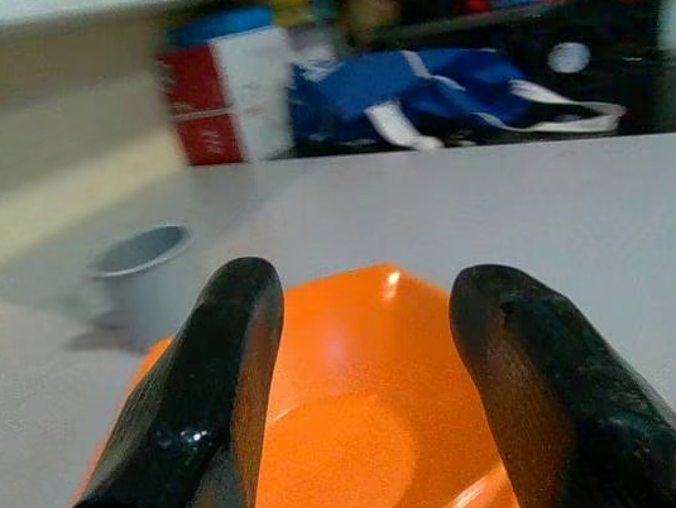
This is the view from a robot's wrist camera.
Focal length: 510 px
<question>Quick one: depth of point (185, 75)?</question>
<answer>83.9cm.</answer>
<question>Point (543, 27) or point (578, 339), which one's closer?</question>
<answer>Point (578, 339).</answer>
<question>Point (578, 339) to point (543, 27), how far?</question>
<answer>86.5cm.</answer>
<question>How far off is point (473, 20) from whoever took this picture?</question>
<answer>88.9cm.</answer>
<question>Pick the farther one: point (571, 339) or point (343, 54).</question>
<answer>Point (343, 54).</answer>
<question>How far away from the viewer does point (306, 14) sit?</question>
<answer>87.8cm.</answer>
<question>How far is point (473, 20) away from point (185, 75)?</question>
<answer>50.2cm.</answer>
